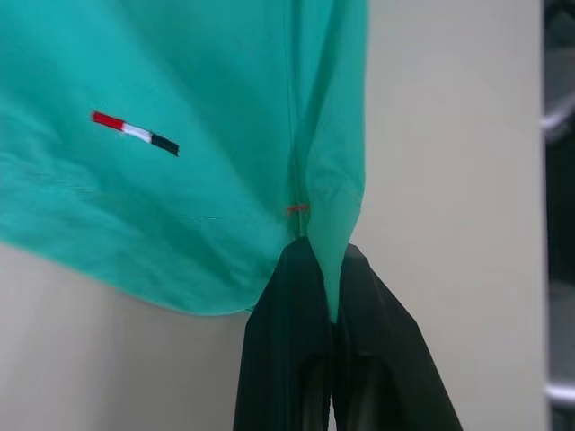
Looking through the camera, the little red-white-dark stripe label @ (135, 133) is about 11.9 cm away.
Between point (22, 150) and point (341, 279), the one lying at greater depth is point (22, 150).
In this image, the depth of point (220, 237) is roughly 11.0 cm.
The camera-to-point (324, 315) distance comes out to 6.3 cm.
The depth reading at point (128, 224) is 11.3 cm.
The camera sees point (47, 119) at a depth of 11.2 cm.
